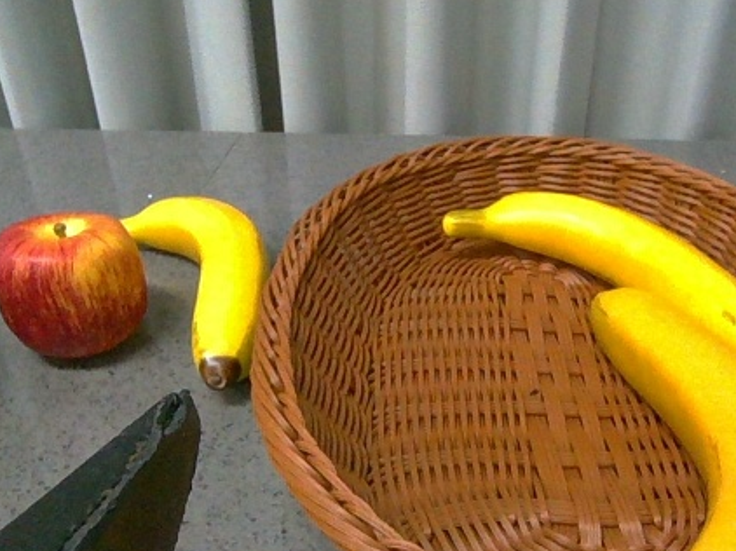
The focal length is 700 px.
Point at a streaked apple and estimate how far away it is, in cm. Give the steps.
Position in the image: (65, 269)
Edge pixels: (55, 215), (83, 356)
Apparent size = √((83 - 55)² + (356 - 215)²) = 144 px
True size ≈ 7.2 cm
Depth = focal length · true size / apparent size = 700 · 7.2 / 144 = 35.0 cm
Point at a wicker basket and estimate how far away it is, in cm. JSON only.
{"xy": [449, 424], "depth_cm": 30.2}
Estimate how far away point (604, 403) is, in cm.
31.2
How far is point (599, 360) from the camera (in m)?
0.337
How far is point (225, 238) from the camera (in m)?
0.392
